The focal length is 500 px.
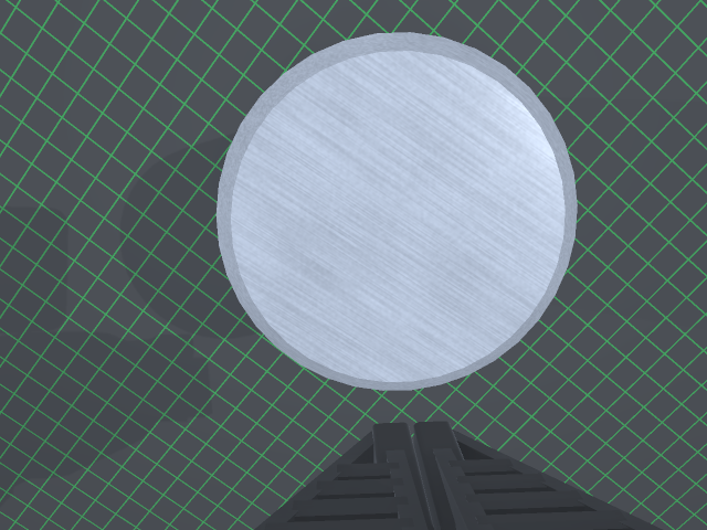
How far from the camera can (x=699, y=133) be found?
20.0 centimetres

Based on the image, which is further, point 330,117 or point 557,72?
point 557,72

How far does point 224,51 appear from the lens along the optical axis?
0.642 ft

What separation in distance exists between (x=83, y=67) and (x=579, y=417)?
0.258m

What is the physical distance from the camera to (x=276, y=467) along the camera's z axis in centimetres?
23.6

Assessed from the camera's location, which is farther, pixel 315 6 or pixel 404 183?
pixel 315 6

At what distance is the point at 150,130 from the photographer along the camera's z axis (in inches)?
7.99

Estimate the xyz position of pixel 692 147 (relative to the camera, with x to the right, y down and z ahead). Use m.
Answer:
(0.136, -0.047, 0.201)

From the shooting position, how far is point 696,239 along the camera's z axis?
20.9cm

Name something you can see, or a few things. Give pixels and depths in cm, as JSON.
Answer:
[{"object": "can", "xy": [397, 211], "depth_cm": 9.9}]

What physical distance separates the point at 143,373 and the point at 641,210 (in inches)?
8.92

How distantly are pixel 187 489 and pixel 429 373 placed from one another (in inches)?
7.28

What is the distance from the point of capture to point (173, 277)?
0.710ft

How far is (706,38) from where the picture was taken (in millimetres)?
192

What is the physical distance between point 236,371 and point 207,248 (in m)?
0.057

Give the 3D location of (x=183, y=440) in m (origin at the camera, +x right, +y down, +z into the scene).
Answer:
(-0.079, 0.082, 0.234)

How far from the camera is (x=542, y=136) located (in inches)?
3.74

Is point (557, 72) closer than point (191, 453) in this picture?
Yes
